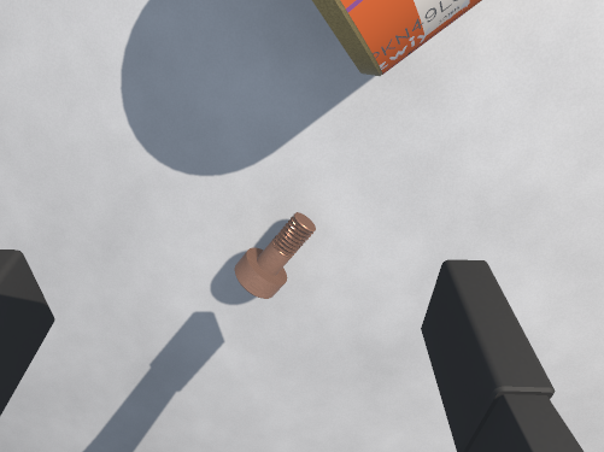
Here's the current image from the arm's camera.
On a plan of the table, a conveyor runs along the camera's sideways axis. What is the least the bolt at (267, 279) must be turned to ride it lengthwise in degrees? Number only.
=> 52
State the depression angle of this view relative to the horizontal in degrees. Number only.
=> 66
